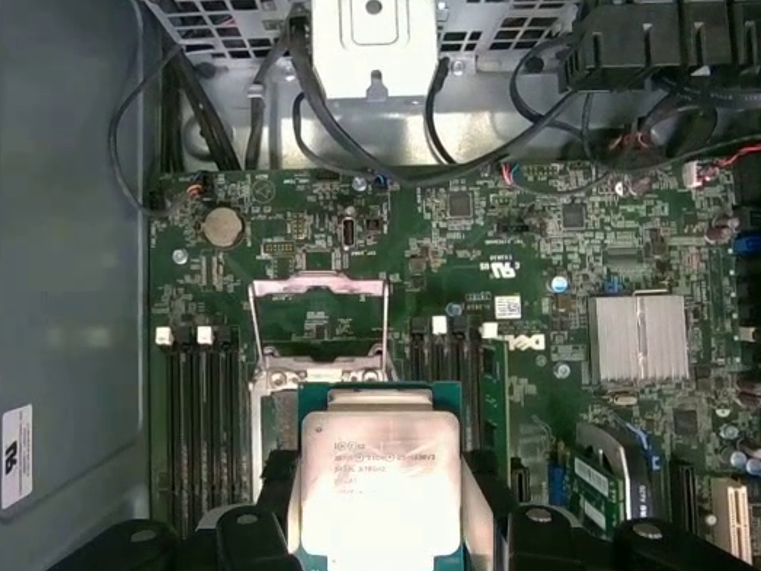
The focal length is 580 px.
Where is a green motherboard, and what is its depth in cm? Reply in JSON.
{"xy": [475, 277], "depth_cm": 29.6}
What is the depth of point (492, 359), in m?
0.270
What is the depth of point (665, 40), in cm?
22.6
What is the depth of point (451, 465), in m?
0.151
